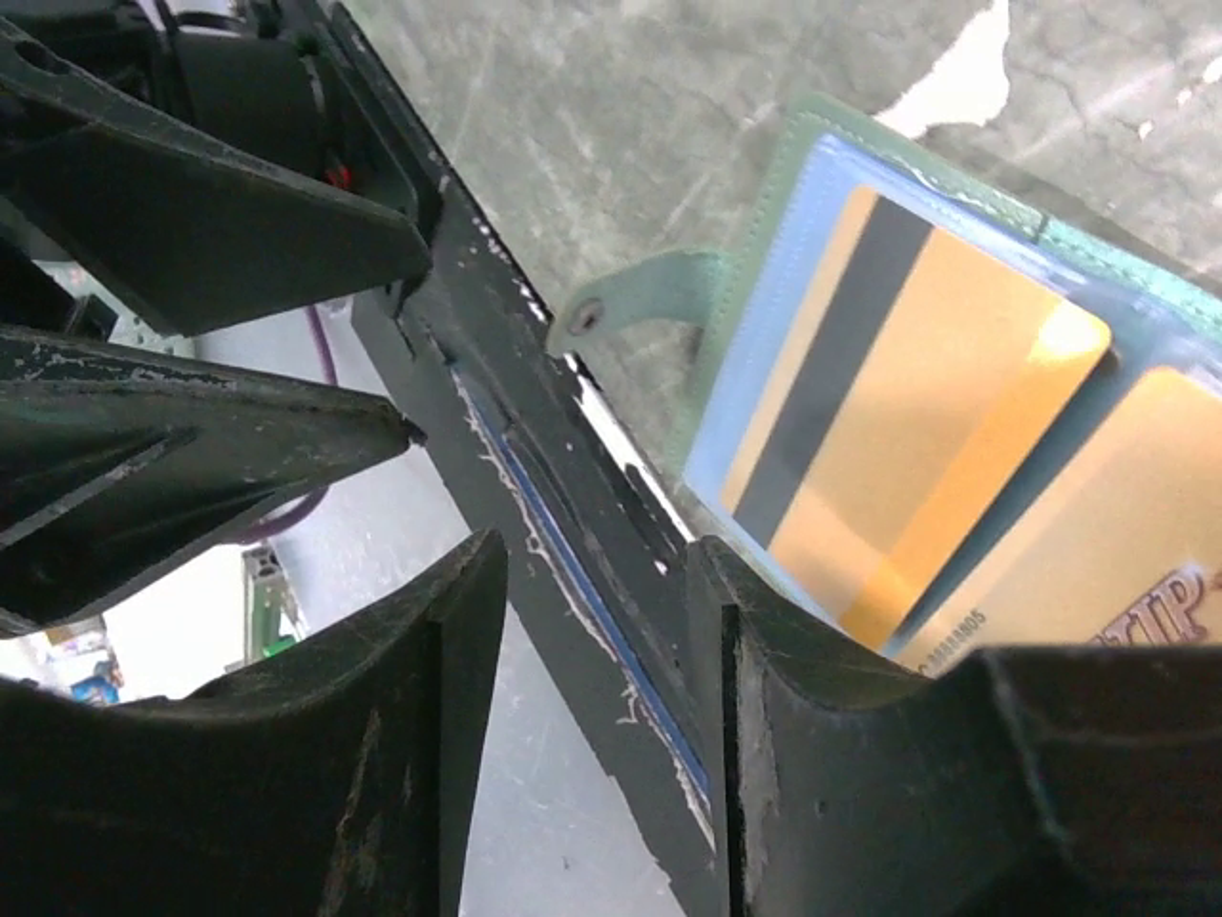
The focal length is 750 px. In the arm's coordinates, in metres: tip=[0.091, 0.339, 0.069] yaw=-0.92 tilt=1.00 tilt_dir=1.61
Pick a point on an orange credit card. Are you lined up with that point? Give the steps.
Orange credit card: at (930, 362)
Where the gripper would land, going straight down: (771, 479)
Gap right in the image ≈ 0.035 m
Gap up in the image ≈ 0.036 m
Image right, in the arm's axes = (cos(yaw), sin(yaw)) = (cos(-0.92), sin(-0.92)) = (0.606, -0.796)
Image up, in the arm's axes = (-sin(yaw), cos(yaw)) = (0.796, 0.606)
Move = gap right · image right + gap up · image up = 0.035 · (0.606, -0.796) + 0.036 · (0.796, 0.606) = (0.050, -0.006) m
New position = tip + move = (0.091, 0.339) + (0.050, -0.006) = (0.141, 0.333) m
Distance to move = √(0.050² + (-0.006)²) = 0.050 m
Lined up (within 0.02 m)? 0.050 ≥ 0.02, so no
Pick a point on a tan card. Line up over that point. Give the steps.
Tan card: at (1114, 558)
Where the gripper would land, going straight down: (771, 479)
Gap right in the image ≈ 0.072 m
Gap up in the image ≈ 0.010 m (measured parallel to the ground, though from here the point appears below the landing spot)
Image right, in the arm's axes = (cos(yaw), sin(yaw)) = (cos(-0.92), sin(-0.92)) = (0.606, -0.796)
Image up, in the arm's axes = (-sin(yaw), cos(yaw)) = (0.796, 0.606)
Move = gap right · image right + gap up · image up = 0.072 · (0.606, -0.796) + 0.010 · (0.796, 0.606) = (0.052, -0.051) m
New position = tip + move = (0.091, 0.339) + (0.052, -0.051) = (0.143, 0.288) m
Distance to move = √(0.052² + (-0.051)²) = 0.073 m
Lined up already (within 0.02 m)? 0.073 ≥ 0.02, so no
